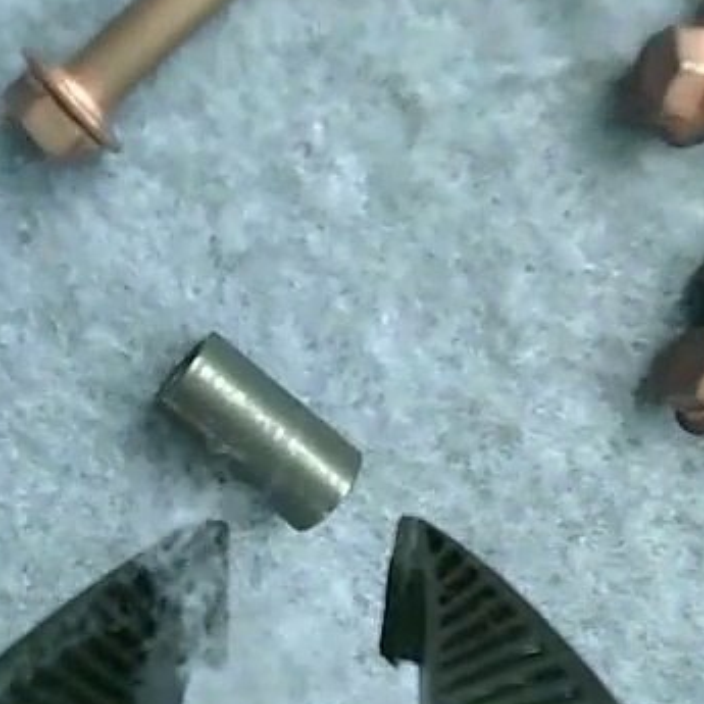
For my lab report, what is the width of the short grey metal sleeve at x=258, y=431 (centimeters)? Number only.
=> 1.6
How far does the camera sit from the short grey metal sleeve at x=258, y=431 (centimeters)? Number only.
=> 14.8
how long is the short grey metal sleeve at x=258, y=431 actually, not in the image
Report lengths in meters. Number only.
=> 0.035
